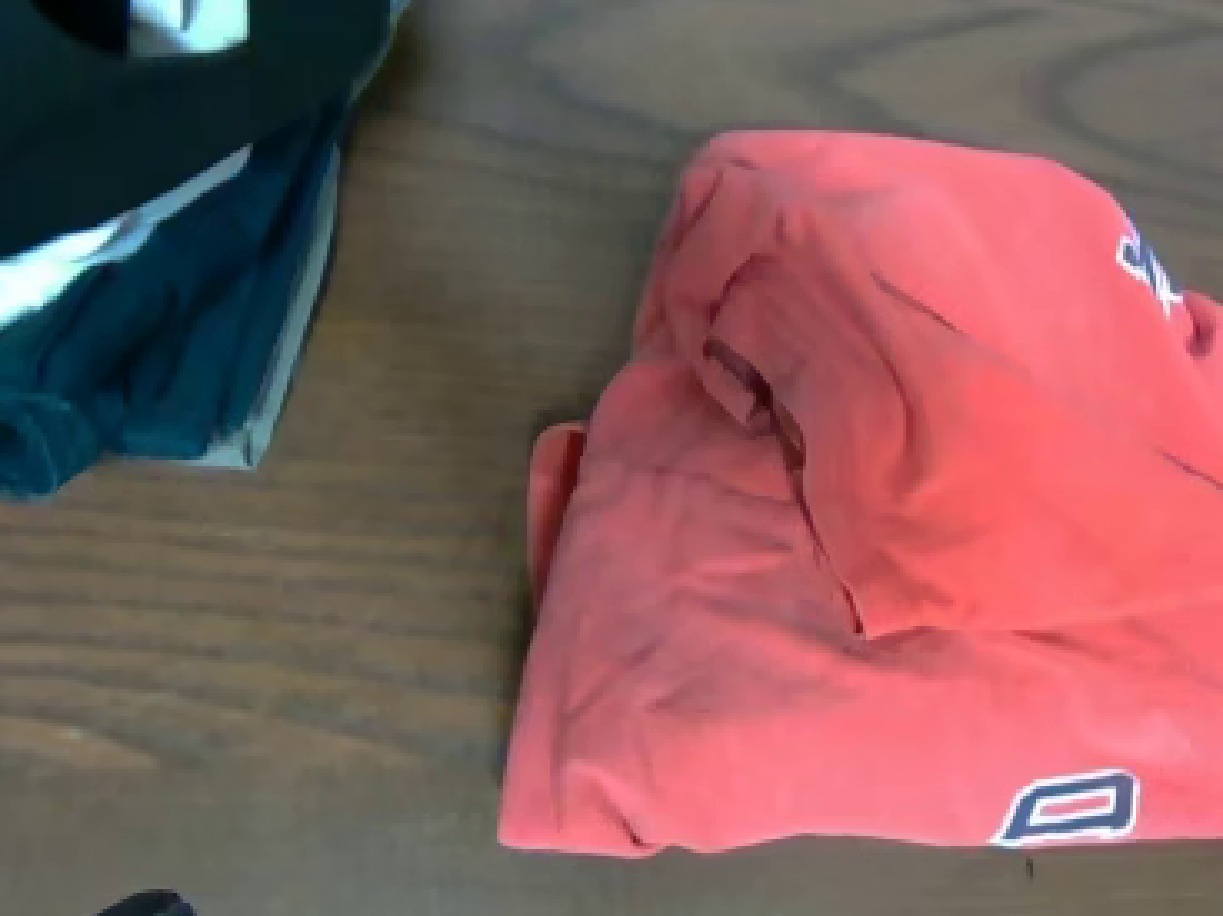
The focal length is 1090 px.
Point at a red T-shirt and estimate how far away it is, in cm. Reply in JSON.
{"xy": [1031, 561], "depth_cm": 32.2}
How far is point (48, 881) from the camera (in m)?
0.294
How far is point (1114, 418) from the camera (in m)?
0.333
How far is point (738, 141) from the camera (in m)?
0.340
